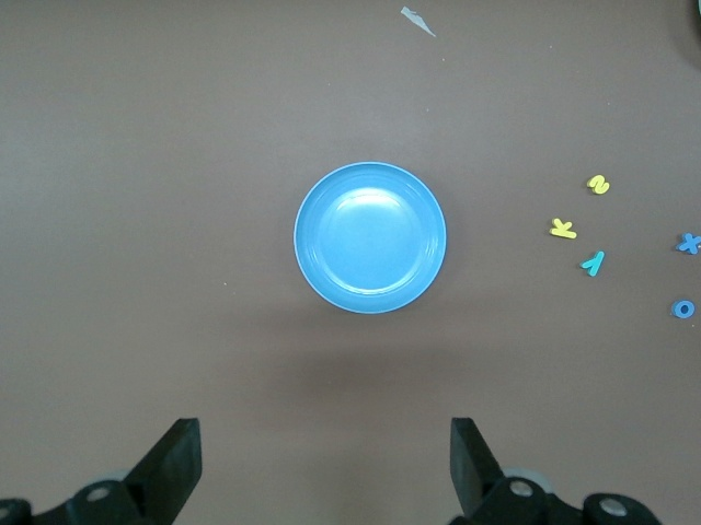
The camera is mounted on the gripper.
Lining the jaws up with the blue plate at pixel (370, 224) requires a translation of 3.2 cm right and 8.3 cm up.
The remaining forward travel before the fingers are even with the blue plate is 41.1 cm.
